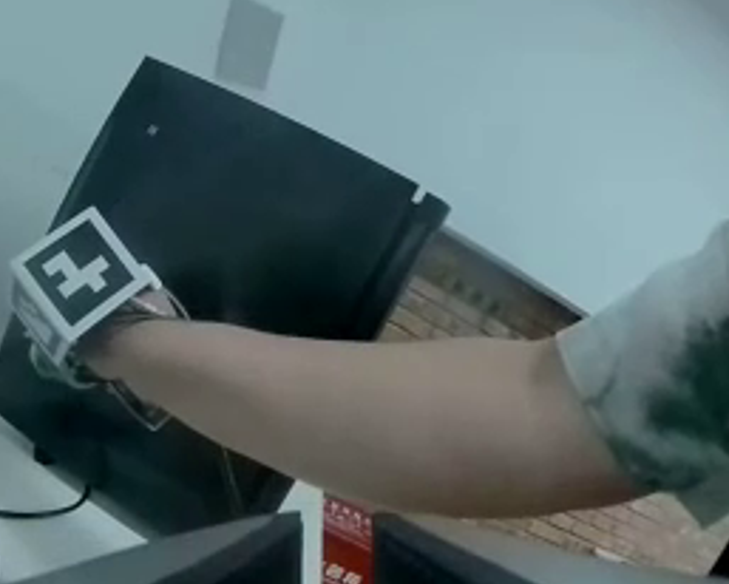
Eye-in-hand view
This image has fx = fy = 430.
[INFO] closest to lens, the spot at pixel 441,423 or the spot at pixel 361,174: spot at pixel 441,423
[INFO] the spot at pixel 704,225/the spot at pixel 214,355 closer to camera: spot at pixel 214,355
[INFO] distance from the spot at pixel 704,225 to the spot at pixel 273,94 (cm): 149.9
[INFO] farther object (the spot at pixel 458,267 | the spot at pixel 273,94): spot at pixel 458,267
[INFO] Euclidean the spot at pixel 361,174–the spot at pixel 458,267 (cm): 95.5
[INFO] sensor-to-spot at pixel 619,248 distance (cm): 125.8
